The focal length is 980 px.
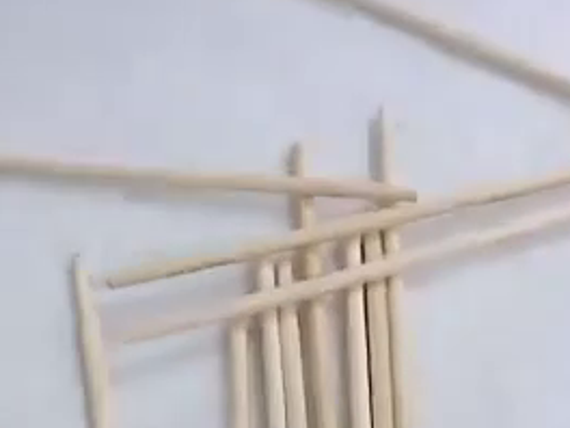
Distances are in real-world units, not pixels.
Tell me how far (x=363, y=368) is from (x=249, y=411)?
3.3cm

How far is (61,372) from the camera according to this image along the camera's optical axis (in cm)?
26.4

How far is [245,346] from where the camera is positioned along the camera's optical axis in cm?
26.7

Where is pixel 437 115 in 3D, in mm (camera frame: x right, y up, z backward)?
(43, 28, -289)

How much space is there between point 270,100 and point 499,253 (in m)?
0.078

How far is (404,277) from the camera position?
273 mm

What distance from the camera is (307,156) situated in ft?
0.932

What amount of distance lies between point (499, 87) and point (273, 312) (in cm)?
9.2

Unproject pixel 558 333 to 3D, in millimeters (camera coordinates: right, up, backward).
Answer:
(72, -32, -268)

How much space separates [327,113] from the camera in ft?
0.947

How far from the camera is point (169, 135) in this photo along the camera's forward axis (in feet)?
0.938

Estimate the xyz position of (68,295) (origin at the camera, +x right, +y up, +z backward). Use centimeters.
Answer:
(-6.1, -2.3, -27.0)

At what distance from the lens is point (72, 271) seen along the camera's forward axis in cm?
27.2

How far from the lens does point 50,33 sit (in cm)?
29.6

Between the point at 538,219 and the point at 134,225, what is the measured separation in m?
0.111

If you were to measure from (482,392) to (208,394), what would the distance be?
2.85 inches

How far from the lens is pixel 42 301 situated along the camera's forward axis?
26.9 cm

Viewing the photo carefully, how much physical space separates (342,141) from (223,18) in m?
0.053
